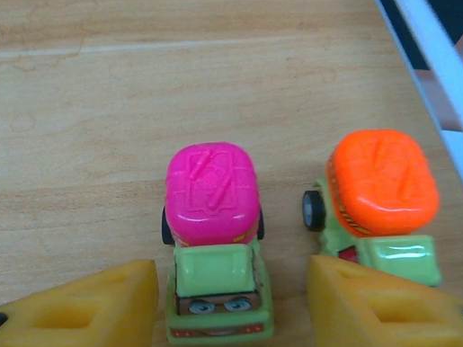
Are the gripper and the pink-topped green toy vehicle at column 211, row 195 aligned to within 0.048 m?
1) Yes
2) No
1)
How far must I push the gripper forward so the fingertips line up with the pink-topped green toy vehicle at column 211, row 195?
0.009 m
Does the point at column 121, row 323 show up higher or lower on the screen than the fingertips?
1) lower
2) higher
1)
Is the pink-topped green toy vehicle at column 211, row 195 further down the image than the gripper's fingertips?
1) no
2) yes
1)
